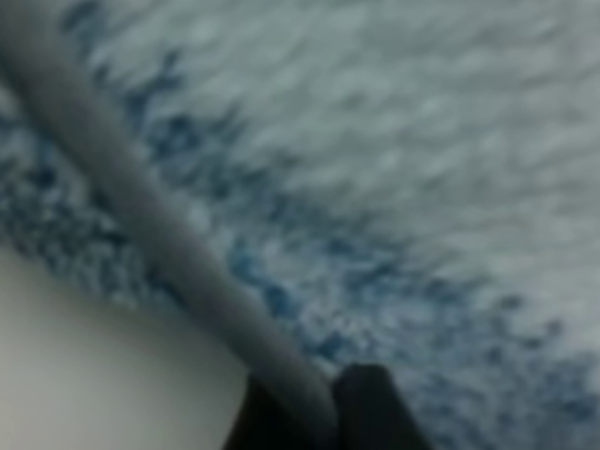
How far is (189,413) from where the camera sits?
0.15 metres

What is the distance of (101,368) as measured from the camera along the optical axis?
142 millimetres

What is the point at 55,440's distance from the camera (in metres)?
0.14

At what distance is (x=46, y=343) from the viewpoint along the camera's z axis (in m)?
0.14

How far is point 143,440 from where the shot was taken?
147 mm

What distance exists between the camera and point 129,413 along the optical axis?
0.14 metres

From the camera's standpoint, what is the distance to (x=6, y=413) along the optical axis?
0.14 meters

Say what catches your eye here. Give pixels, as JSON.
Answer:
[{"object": "towel", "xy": [451, 16]}]
